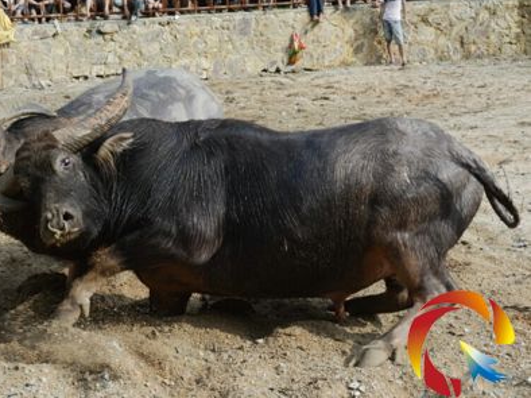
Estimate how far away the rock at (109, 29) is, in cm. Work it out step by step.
Edge pixels: (96, 29), (119, 27)
Actual size ≈ 34.4 cm
Size in pixels = √((119 − 96)² + (29 − 27)²) = 23 px
Focal length ≈ 1020 px
Depth = focal length × actual size ÷ size in pixels = 1020 × 34.4 ÷ 23 = 1525.6 cm
